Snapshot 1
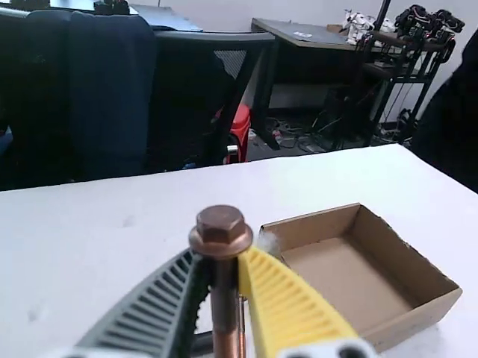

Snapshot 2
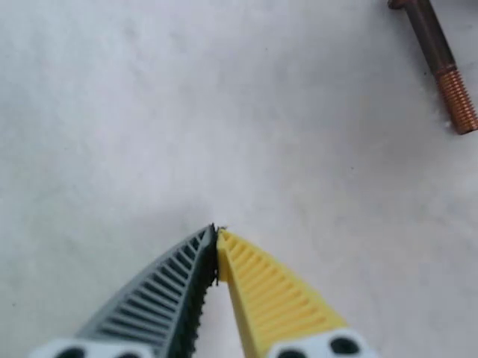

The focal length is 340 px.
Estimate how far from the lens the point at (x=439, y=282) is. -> Approximately 5.4 inches
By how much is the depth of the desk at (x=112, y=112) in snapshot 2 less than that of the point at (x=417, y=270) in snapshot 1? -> 9.1 inches
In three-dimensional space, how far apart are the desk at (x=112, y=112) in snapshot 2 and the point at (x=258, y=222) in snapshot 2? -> Approximately 3.3 inches
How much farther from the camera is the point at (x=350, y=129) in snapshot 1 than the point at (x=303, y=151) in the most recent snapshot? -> 106.4 inches
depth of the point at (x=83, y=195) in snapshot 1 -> Approximately 18.1 inches
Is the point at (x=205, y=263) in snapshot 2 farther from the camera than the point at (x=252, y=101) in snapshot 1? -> No
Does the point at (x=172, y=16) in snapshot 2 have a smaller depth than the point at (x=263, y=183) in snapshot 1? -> Yes
